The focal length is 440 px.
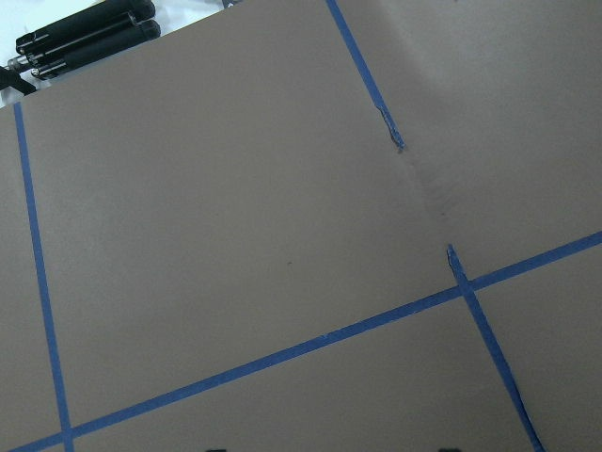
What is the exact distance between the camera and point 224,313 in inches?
16.88

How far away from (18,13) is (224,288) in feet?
2.064

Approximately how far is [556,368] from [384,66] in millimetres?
332

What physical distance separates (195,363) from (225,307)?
6.0 cm

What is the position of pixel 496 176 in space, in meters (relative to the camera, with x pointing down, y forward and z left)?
(-0.049, 0.416, -0.185)

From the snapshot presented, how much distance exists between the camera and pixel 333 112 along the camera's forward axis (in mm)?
463

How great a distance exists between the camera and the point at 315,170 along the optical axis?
450 mm

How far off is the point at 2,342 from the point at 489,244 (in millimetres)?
507

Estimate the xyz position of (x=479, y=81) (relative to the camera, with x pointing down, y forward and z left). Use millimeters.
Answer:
(-149, 443, -180)

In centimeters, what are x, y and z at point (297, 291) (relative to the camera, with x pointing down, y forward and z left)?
(6.0, 42.1, 0.4)

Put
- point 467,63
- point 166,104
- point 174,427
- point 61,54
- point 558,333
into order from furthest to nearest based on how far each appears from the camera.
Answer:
1. point 61,54
2. point 166,104
3. point 467,63
4. point 174,427
5. point 558,333

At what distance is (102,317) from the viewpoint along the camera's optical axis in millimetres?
450

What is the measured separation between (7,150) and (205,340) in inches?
13.71

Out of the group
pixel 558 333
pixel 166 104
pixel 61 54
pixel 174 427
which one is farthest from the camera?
pixel 61 54

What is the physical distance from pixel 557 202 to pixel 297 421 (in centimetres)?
30.8

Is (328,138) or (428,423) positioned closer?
(428,423)

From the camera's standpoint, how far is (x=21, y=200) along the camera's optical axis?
1.661 feet

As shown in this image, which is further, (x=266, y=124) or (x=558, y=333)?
(x=266, y=124)

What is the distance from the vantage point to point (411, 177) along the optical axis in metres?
0.430

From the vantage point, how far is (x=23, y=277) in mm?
479

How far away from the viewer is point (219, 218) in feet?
1.494

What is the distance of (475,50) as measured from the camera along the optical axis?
453 millimetres

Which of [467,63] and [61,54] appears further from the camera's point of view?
[61,54]
